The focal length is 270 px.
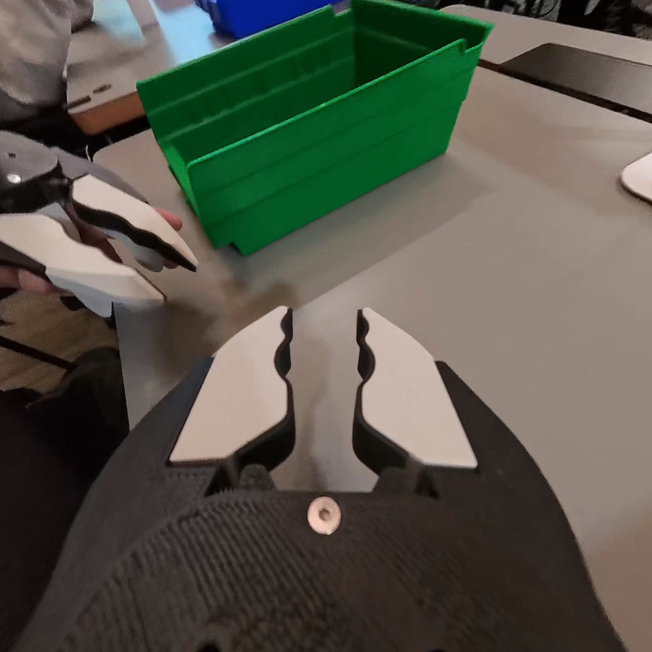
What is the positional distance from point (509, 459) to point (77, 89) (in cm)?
81.0

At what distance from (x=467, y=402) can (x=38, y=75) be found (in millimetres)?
921

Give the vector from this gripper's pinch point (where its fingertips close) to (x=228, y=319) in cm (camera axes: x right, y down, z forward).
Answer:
(-8.7, 0.1, 10.0)

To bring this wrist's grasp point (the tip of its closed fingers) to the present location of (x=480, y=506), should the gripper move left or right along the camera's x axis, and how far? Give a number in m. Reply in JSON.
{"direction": "right", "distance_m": 0.032}

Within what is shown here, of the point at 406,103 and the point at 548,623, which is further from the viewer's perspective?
the point at 406,103

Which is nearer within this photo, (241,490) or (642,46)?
(241,490)

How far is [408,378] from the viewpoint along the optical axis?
87 mm

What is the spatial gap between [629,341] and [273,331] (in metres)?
0.240

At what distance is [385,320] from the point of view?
0.117 m

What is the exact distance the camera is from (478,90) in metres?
0.377

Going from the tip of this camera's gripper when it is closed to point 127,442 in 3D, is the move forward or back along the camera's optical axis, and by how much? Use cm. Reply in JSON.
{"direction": "back", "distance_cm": 8.0}

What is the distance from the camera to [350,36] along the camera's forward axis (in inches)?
13.81

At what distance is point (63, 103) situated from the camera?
587 mm

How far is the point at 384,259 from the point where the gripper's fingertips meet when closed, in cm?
13.3

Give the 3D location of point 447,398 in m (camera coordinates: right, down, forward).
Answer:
(0.036, 0.021, 0.080)

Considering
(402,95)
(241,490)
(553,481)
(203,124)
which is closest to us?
(241,490)

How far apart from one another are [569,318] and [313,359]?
7.50 inches

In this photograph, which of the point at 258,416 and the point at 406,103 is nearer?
the point at 258,416

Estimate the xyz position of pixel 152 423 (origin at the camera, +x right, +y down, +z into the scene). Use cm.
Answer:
(-4.5, 2.5, 7.1)

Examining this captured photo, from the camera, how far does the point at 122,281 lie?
6.29 inches

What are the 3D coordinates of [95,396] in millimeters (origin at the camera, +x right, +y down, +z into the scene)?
(-251, 77, 299)

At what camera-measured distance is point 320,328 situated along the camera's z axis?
0.227m

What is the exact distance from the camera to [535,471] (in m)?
0.062

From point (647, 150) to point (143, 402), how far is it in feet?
1.715

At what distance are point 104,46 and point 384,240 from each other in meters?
0.894

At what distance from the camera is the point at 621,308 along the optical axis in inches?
7.79

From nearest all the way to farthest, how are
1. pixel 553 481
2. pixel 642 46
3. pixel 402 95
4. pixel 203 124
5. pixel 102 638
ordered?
pixel 102 638
pixel 553 481
pixel 402 95
pixel 203 124
pixel 642 46
